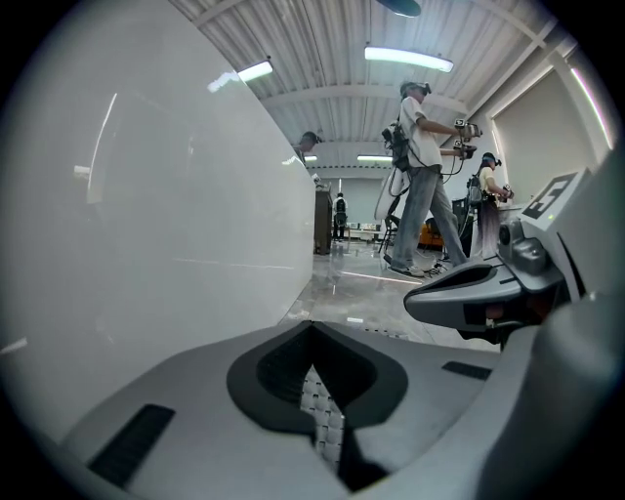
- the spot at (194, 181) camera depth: 142 mm
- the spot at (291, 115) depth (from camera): 2675 mm
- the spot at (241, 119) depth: 191 mm
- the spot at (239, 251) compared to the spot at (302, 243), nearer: the spot at (239, 251)
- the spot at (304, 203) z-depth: 627 mm
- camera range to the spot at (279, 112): 2558 mm
